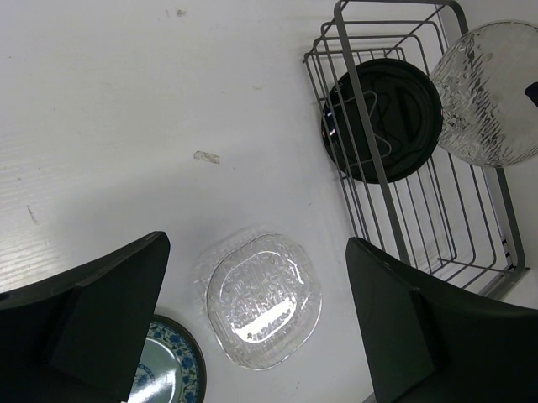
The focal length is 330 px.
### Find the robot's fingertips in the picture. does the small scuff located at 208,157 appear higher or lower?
In the picture, the small scuff located at 208,157 appears higher than the robot's fingertips.

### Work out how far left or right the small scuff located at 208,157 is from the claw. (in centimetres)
It comes to 6.4 centimetres to the left.

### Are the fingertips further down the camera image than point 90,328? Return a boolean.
False.

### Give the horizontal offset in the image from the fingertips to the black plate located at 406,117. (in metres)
0.165 metres to the right, roughly.

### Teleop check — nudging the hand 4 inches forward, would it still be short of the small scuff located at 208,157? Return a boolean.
True

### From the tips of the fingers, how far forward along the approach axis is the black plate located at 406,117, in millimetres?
About 244 millimetres.

